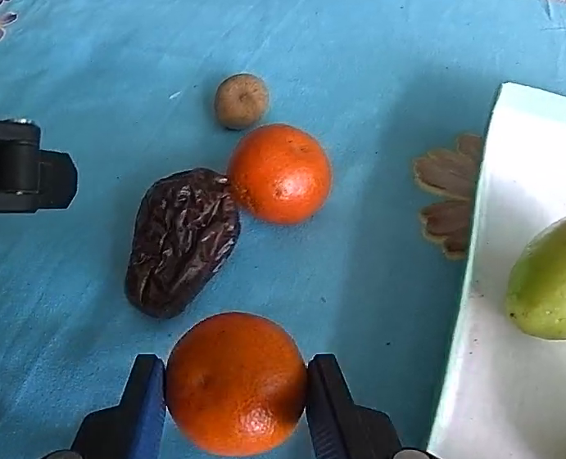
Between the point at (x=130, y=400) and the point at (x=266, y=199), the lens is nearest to the point at (x=130, y=400).
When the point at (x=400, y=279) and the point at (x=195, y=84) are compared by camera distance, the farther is the point at (x=195, y=84).
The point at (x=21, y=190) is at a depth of 0.094 m.
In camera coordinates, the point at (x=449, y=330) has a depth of 0.166 m.
